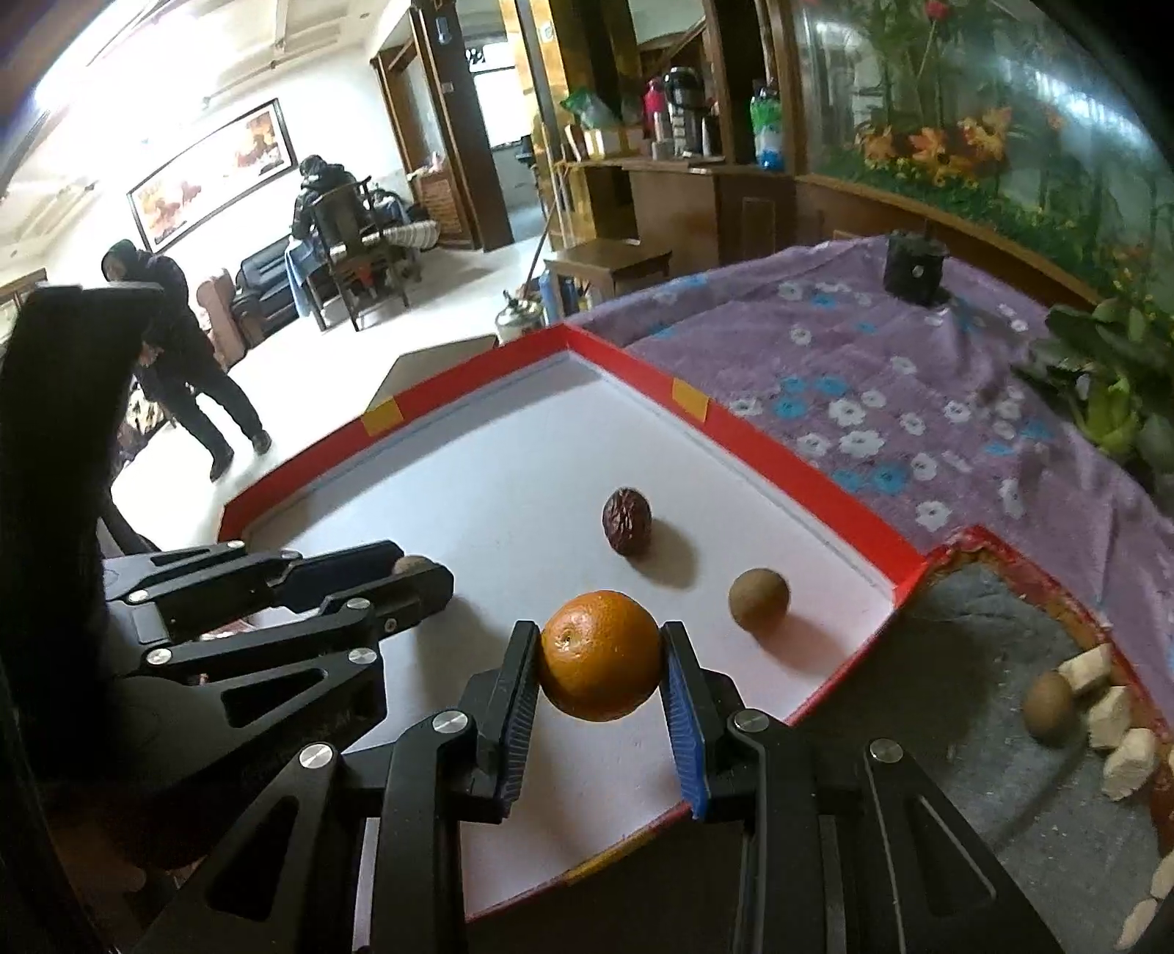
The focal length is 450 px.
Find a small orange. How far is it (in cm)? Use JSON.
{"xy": [601, 643], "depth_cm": 10.3}
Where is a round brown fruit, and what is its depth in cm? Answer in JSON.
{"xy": [760, 594], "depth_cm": 13.7}
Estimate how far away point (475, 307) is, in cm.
232.8
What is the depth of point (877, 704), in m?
0.12
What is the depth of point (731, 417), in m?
0.19
